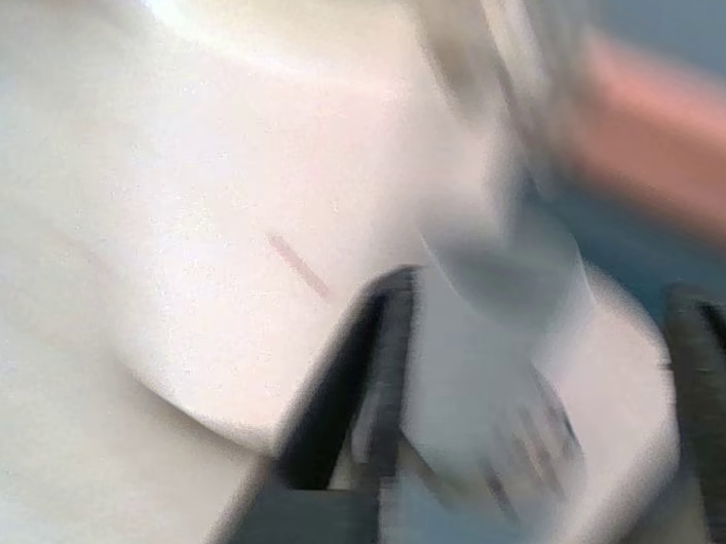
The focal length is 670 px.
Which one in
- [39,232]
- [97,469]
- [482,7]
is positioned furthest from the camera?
[39,232]

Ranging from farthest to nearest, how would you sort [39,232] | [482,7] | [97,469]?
[39,232]
[97,469]
[482,7]

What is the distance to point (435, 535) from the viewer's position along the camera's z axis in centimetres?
36.0

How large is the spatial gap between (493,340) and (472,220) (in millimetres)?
62

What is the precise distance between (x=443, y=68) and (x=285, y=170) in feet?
0.277

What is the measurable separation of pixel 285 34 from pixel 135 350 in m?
0.292

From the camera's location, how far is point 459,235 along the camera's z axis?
0.332m

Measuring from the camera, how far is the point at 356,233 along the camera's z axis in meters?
0.329

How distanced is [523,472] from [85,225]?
45.1 cm

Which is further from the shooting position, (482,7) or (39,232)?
(39,232)

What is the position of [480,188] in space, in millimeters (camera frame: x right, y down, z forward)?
(59, -42, 332)

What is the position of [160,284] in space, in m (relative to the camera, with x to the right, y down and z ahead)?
(-0.108, 0.008, 0.396)

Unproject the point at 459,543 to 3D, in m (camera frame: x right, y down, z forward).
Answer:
(0.054, 0.150, 0.361)

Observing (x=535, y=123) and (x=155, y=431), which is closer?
(x=535, y=123)

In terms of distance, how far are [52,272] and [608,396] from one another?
1.467 ft

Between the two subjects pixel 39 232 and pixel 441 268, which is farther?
pixel 39 232

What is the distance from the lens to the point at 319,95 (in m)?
0.299

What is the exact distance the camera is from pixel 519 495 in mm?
364

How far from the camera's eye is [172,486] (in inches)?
15.89

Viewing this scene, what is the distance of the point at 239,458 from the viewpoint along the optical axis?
1.390 feet

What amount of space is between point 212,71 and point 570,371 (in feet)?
1.121

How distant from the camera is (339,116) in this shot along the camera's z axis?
0.302 meters

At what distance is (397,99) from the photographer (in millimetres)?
299
